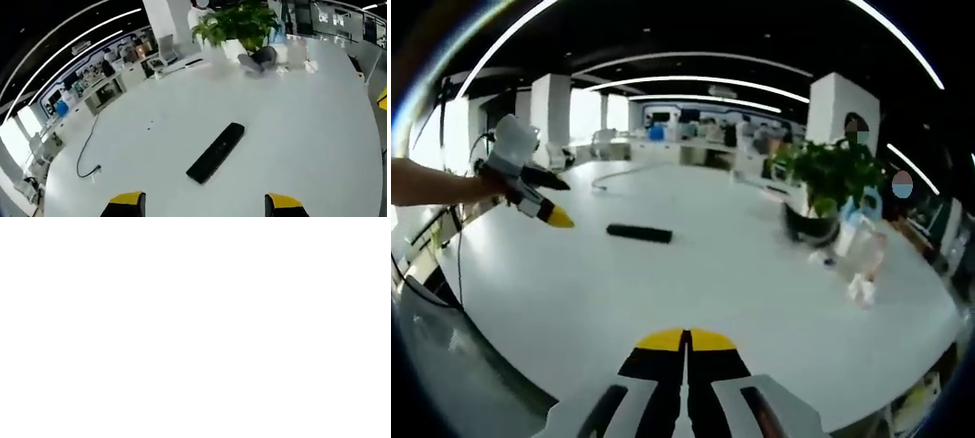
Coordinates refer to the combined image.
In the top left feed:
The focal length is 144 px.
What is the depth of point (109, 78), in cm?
219.4
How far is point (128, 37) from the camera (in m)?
4.565
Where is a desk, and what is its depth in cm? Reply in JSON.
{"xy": [308, 152], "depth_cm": 21.5}
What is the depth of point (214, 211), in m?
0.191
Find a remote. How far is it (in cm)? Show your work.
Position in the image: (216, 152)
Opposite edges: (209, 145), (225, 159)
Size in pixels = √((225 − 209)² + (159 − 145)²) = 21 px
Actual size ≈ 4.1 cm
Distance = focal length × actual size ÷ size in pixels = 144 × 4.1 ÷ 21 = 28.1 cm
